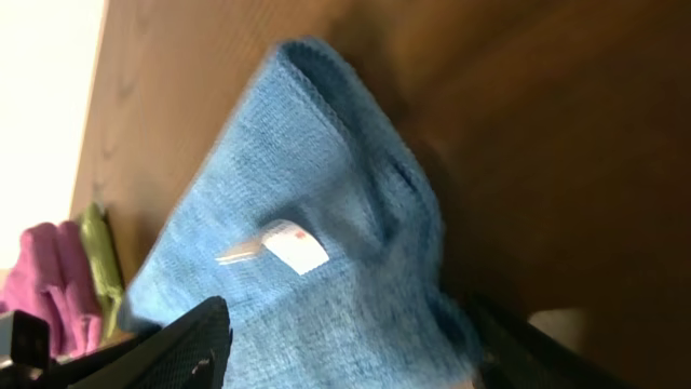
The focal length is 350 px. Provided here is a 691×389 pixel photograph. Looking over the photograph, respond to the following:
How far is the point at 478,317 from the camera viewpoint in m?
0.082

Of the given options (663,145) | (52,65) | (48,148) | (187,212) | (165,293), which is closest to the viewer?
(663,145)

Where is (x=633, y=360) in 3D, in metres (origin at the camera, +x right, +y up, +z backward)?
(0.058, -0.033, -0.069)

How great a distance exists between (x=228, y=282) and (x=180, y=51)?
152mm

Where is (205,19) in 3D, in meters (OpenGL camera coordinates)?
(-0.076, 0.096, -0.193)

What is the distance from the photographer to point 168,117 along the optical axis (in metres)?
0.246

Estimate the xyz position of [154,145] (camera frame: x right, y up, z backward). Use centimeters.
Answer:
(-14.7, 3.7, -27.3)

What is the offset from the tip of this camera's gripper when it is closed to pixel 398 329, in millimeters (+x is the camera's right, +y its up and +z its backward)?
(16, -3, -2)

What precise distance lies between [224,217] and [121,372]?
8.6 cm

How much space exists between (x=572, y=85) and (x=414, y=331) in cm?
7.0

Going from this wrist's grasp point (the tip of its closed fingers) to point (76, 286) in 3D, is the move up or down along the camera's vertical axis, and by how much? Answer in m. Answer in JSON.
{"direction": "down", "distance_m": 0.069}

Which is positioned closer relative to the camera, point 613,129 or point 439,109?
point 613,129

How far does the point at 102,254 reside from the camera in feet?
1.315

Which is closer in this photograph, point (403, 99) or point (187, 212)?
point (403, 99)

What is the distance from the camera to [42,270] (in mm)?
376

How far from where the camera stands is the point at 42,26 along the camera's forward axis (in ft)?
1.276

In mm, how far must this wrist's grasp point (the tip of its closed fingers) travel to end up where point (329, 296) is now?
28

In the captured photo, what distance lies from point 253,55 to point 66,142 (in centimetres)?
55.1

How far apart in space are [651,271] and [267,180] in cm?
10.5

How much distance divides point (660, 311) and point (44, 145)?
715 millimetres

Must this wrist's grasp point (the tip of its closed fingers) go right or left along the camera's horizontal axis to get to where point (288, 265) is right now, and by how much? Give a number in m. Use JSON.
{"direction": "left", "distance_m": 0.020}

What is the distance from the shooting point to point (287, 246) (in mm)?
129

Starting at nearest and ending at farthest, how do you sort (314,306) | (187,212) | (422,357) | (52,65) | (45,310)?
(422,357) < (314,306) < (187,212) < (45,310) < (52,65)

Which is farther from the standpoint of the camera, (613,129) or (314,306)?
(314,306)

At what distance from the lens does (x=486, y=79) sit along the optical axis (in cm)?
8.6

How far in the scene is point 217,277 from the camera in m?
0.168

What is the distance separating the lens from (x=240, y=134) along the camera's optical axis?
122 mm
